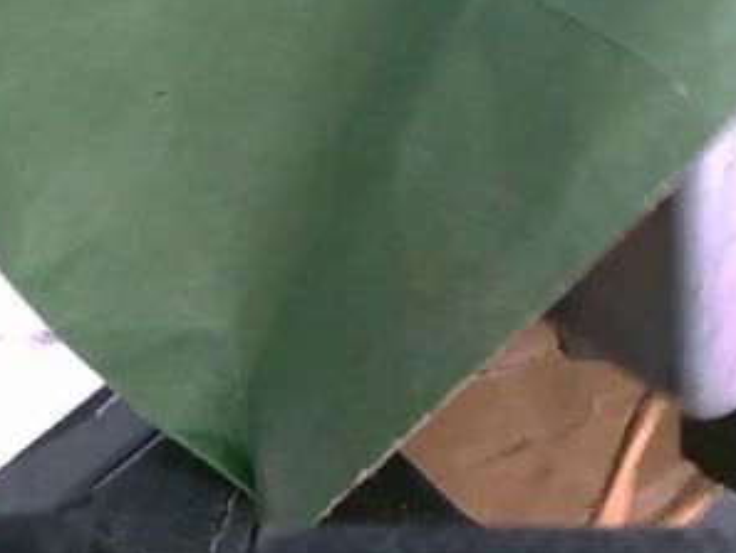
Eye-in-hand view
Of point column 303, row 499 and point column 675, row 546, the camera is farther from point column 303, row 499.
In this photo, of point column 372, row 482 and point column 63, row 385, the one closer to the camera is point column 372, row 482.
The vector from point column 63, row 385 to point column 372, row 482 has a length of 32.2 cm.
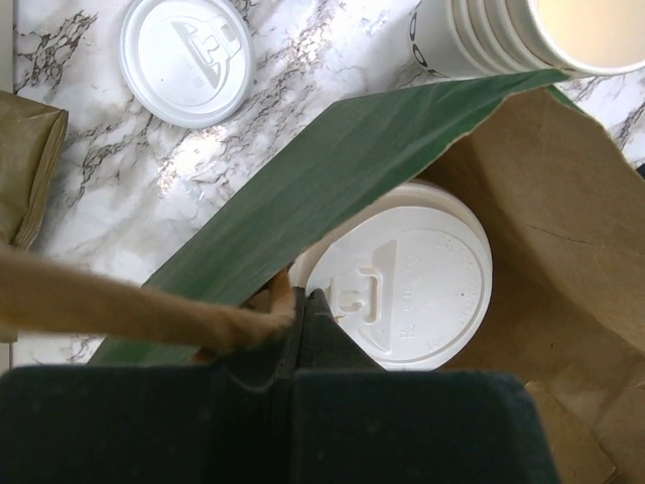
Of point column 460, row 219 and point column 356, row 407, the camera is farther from point column 460, row 219.
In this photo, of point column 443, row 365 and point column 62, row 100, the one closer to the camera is point column 443, row 365.
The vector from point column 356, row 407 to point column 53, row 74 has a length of 35.9 cm.
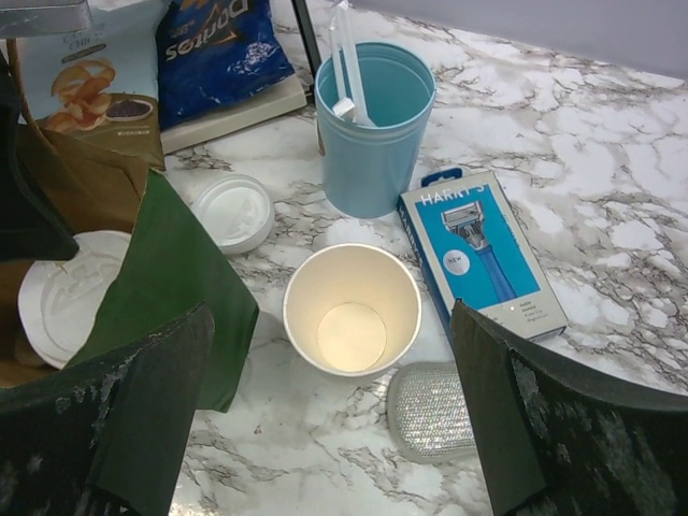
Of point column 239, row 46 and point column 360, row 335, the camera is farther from point column 239, row 46.
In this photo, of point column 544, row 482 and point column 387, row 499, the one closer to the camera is point column 544, row 482.
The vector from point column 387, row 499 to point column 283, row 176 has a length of 36.6 cm.
